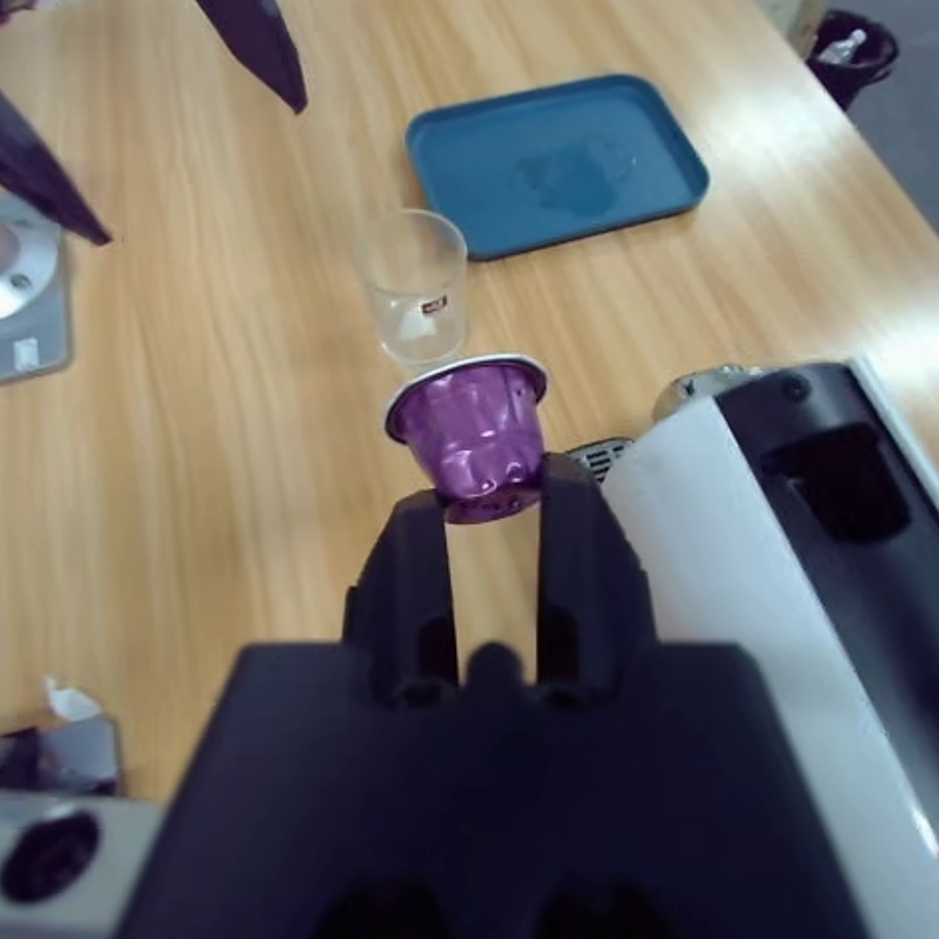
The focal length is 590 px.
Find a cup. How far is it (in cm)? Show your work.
Position in the image: (429, 337)
Edges: (367, 291), (463, 291)
Apparent size = 463 - 367 = 96 px
Physical size: about 6.1 cm
Depth = focal length * physical size / apparent size = 590 * 6.1 / 96 = 37.5 cm
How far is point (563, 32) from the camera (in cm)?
57.9
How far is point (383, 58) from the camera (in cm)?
56.2
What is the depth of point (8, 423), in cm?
42.0
